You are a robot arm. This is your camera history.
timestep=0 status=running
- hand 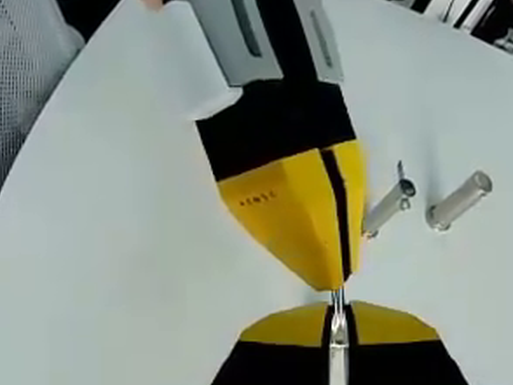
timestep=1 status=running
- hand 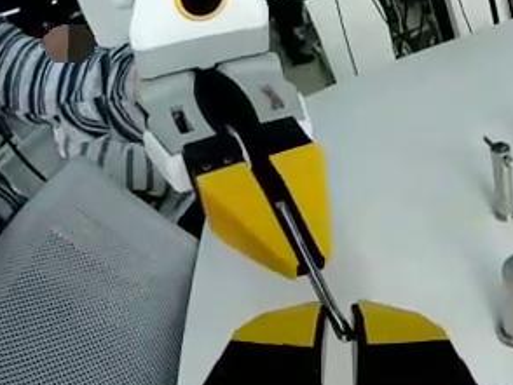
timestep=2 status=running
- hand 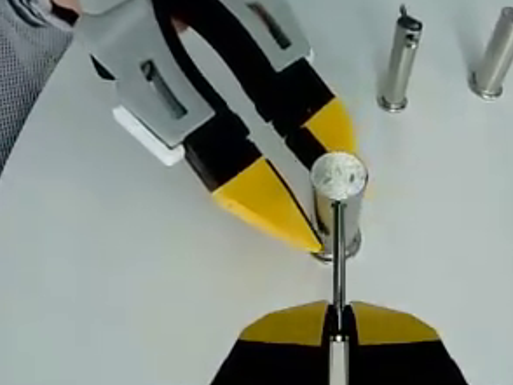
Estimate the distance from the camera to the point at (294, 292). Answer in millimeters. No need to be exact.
170

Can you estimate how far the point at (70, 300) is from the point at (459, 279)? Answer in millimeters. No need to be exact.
202

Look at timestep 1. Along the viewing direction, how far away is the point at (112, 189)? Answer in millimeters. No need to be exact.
368

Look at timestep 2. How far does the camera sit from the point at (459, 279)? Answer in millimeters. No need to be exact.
159

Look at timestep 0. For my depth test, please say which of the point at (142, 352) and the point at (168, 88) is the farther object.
point at (168, 88)

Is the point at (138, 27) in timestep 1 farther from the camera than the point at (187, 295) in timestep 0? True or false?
false

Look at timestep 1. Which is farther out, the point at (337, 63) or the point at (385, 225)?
point at (337, 63)

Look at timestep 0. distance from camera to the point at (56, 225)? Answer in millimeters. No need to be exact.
223

